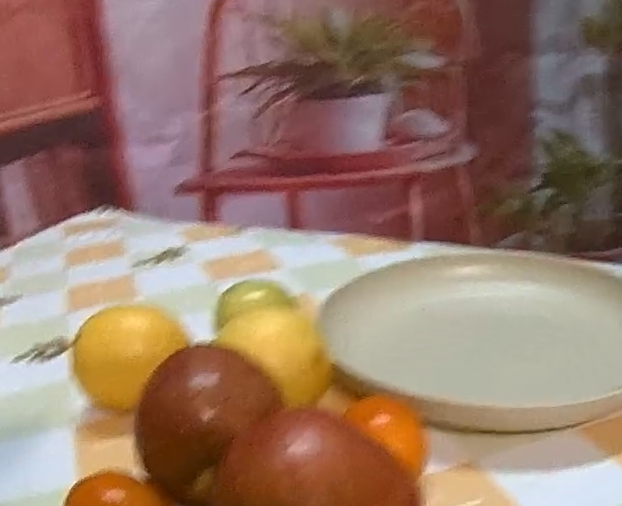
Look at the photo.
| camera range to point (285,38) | 99.3 centimetres |
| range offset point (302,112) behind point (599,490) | 77.4 centimetres |
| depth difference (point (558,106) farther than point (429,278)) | 68.0 centimetres |
